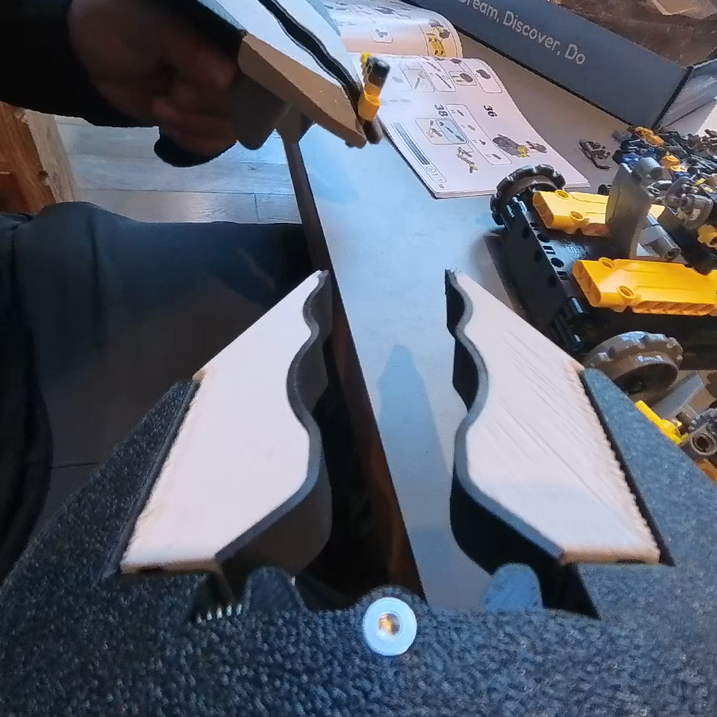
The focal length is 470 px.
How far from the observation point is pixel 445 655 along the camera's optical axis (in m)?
0.051

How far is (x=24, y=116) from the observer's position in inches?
33.93

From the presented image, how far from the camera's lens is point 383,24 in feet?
1.213

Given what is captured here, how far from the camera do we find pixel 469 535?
7.6cm

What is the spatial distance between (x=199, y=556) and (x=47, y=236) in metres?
0.346

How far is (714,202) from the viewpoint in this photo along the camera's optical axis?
7.13 inches

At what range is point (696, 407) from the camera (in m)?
0.197

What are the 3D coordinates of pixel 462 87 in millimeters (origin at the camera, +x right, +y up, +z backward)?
(81, 209, -342)

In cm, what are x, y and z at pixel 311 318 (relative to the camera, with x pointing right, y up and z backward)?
(-1.1, 1.0, -11.5)

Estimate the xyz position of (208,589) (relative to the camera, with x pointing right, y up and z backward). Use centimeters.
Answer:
(-1.8, -2.9, -6.4)

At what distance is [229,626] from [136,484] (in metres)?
0.030

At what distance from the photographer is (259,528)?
0.225 ft

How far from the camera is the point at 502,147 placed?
31.4 centimetres

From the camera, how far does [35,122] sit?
2.978 ft
